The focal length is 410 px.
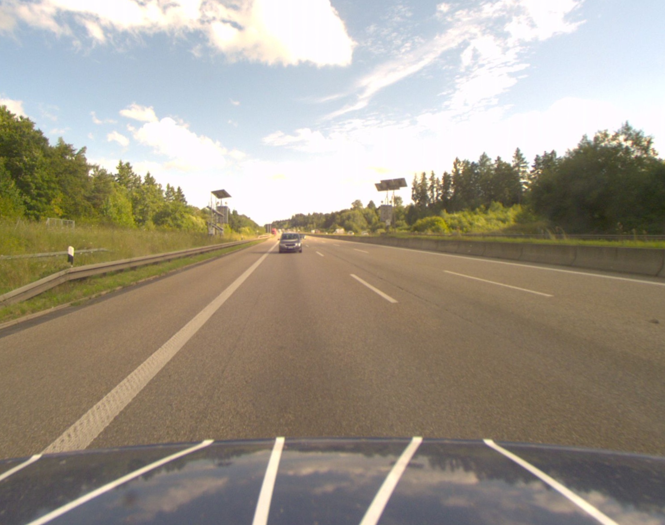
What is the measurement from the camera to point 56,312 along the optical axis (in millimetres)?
8343

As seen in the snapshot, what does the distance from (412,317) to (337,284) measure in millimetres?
5138

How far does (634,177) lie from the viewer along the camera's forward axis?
140 feet

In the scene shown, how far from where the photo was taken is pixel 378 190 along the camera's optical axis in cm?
4980

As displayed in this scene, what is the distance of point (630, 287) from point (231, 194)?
40767 millimetres

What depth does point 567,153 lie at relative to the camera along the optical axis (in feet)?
155

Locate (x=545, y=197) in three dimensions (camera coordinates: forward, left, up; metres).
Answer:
(51.41, -24.75, 7.92)

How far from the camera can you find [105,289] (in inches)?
441

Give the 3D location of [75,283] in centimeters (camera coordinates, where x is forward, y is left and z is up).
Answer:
(996, 681, -57)

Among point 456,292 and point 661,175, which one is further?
point 661,175

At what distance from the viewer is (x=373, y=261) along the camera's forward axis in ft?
71.5

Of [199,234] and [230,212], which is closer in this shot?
[199,234]

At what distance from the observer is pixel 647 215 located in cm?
4298

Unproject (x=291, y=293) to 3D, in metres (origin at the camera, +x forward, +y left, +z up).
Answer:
(11.10, 1.19, -0.83)

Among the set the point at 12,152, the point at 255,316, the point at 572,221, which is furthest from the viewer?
the point at 12,152

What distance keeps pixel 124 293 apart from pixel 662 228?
45.6 m

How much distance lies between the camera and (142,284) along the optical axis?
13296 mm

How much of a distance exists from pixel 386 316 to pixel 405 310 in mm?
756

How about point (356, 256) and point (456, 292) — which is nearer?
point (456, 292)

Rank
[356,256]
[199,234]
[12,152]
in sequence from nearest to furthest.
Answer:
[356,256] < [199,234] < [12,152]

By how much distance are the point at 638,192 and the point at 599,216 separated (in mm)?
9663

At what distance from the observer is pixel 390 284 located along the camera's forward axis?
12756 millimetres

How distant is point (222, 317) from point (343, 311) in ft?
8.34
